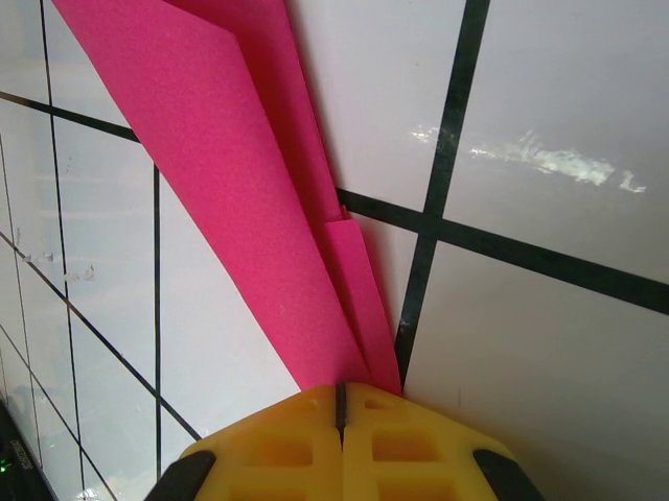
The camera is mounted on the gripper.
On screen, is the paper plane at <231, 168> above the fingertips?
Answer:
Yes.
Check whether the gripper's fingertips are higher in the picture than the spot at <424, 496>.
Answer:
Yes.
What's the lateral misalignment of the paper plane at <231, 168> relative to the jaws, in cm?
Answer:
Around 2.4 cm left.
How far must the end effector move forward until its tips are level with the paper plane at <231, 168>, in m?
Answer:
Roughly 0.018 m.
